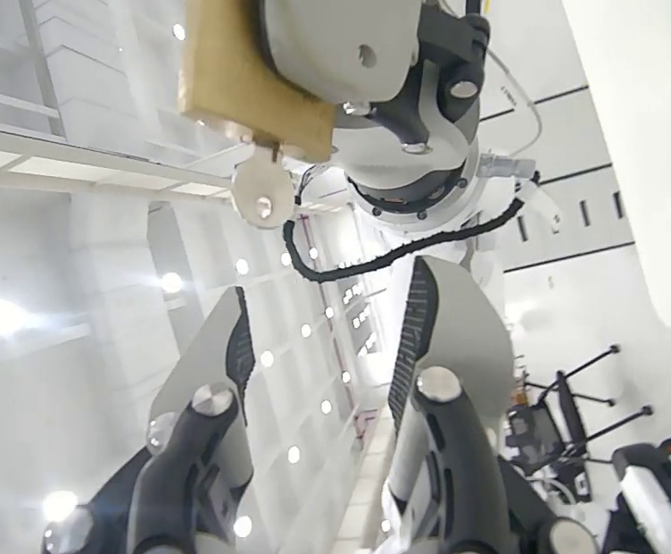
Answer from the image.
distance from camera to the spot at [121, 46]:
4.09 m
the lock at [235, 63] distance to camera:
0.10 m
true distance the lock at [235, 63] to the spot at [121, 46]:
5.06 m
range to the spot at [437, 220]:
0.26 m
